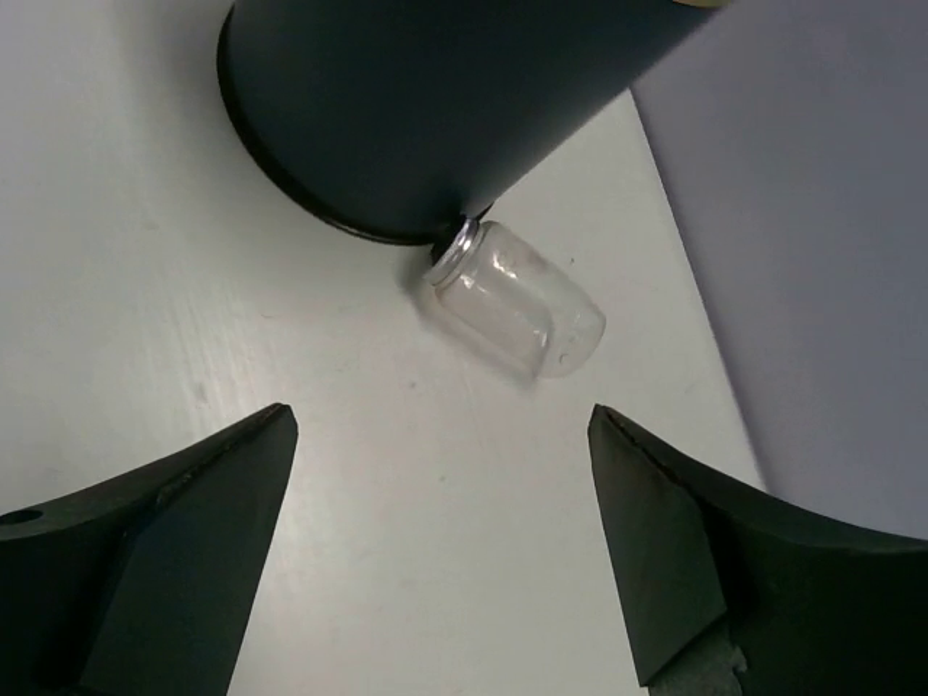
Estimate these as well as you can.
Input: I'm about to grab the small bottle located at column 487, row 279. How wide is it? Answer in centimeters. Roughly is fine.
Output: 7 cm
